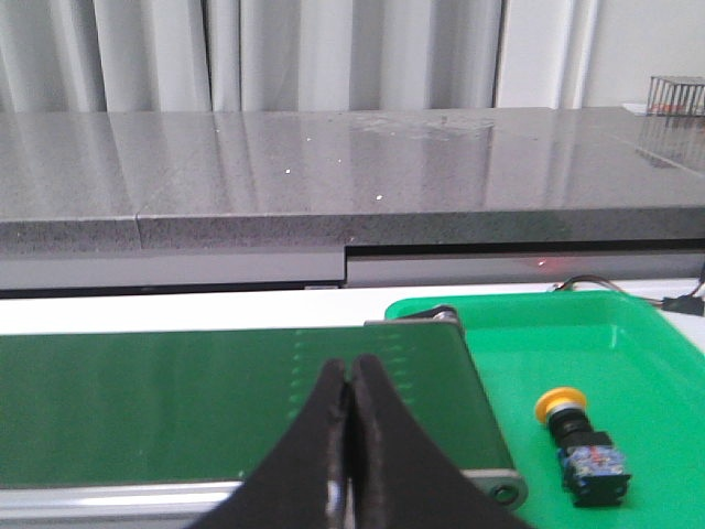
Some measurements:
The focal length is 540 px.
Compared with the surface at (x=554, y=499), the surface at (x=283, y=241) is farther from the lens by 9.3 inches.
Checking the surface at (x=545, y=381) against the surface at (x=350, y=88), the farther from the camera turns out to be the surface at (x=350, y=88).
Measured in 3D, the distance from the surface at (x=77, y=35) to the surface at (x=360, y=201) is 31.2 inches.
The camera sees the surface at (x=574, y=217) at a depth of 23.8 inches.
The image puts the surface at (x=360, y=201) at a depth of 24.8 inches.
